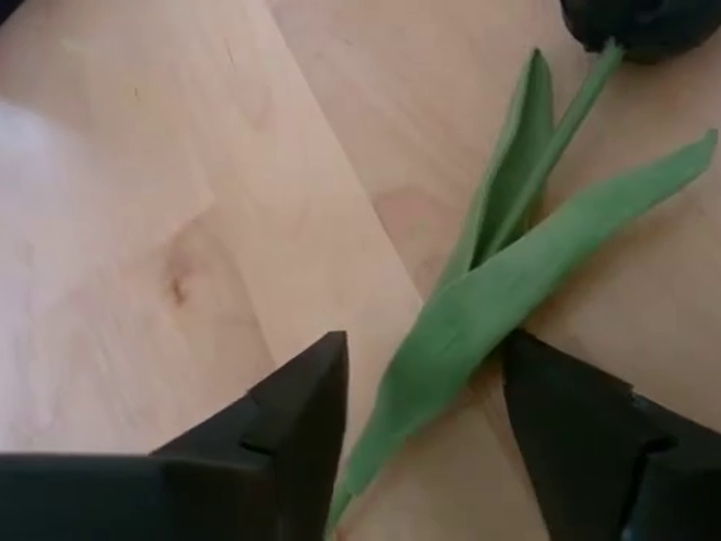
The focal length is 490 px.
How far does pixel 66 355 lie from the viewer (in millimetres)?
175

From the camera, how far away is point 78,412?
0.541ft

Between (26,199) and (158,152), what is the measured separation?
0.083 m

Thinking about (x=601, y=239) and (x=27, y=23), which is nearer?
(x=601, y=239)

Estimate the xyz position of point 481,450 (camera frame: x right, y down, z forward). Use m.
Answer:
(0.025, 0.037, 0.099)

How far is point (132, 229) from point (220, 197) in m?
0.041

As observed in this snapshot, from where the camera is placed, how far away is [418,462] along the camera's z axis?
104mm

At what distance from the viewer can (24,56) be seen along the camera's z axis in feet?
0.808

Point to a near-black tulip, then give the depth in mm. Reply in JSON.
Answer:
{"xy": [532, 239], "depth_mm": 92}

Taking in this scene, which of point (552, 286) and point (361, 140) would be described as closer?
point (552, 286)

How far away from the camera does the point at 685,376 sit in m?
0.084

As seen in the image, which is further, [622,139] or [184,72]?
[184,72]

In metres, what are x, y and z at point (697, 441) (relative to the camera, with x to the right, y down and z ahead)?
(0.042, 0.021, 0.058)

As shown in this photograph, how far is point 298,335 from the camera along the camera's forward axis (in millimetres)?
127

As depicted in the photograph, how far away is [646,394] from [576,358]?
0.54 inches

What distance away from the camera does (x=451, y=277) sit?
0.106 metres

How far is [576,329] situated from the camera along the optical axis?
0.095m

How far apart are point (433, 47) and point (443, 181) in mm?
38
